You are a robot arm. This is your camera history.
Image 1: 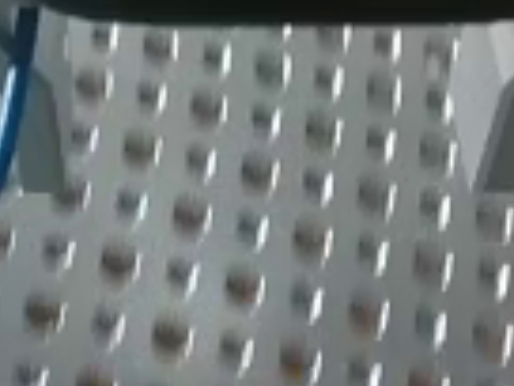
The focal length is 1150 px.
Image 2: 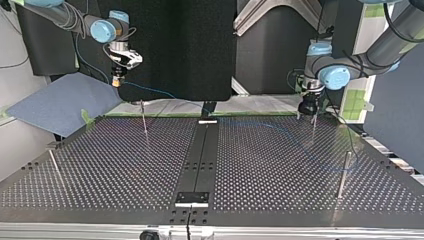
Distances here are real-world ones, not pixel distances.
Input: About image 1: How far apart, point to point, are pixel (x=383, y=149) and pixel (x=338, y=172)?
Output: 0.015 m.
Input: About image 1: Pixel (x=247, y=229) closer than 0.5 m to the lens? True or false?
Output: True.
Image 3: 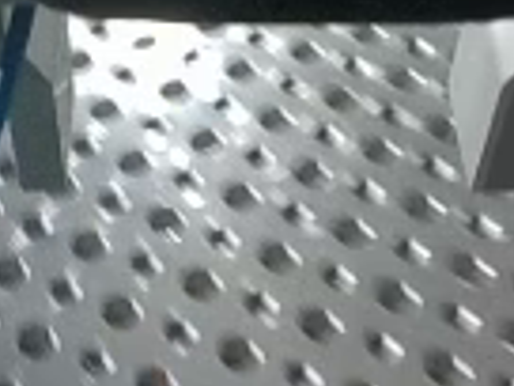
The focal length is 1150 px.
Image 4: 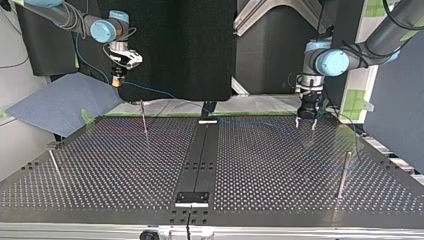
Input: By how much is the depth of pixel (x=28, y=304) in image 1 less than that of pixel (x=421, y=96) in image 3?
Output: 0.064 m.
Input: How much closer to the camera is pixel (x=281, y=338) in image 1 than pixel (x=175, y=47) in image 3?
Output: 0.064 m.
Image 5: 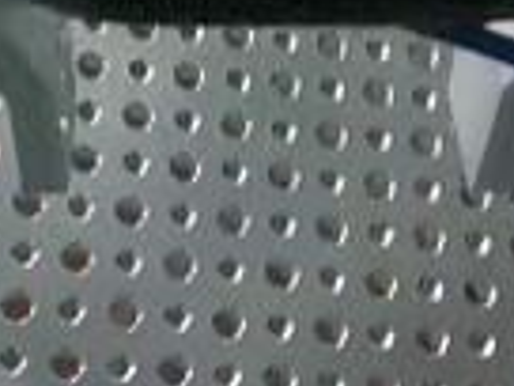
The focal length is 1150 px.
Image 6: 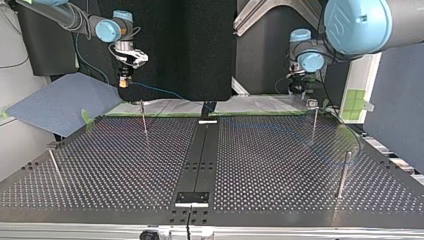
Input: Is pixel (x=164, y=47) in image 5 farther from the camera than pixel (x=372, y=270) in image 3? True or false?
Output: True.
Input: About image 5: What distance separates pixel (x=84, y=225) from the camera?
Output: 0.309 m.
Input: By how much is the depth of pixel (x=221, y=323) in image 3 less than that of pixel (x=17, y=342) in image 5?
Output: 0.039 m.
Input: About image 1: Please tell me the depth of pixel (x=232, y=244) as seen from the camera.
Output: 0.260 m.
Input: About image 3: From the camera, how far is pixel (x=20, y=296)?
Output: 0.258 m.
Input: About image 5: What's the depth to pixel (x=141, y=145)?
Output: 0.319 m.
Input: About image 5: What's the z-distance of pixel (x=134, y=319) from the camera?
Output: 0.307 m.
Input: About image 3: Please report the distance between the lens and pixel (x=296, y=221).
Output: 0.282 m.
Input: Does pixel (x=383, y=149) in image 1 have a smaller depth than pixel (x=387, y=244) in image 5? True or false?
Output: True.
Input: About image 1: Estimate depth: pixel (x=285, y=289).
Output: 0.258 m.
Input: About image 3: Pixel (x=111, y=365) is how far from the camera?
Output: 0.248 m.
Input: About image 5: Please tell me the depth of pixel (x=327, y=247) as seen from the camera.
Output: 0.321 m.
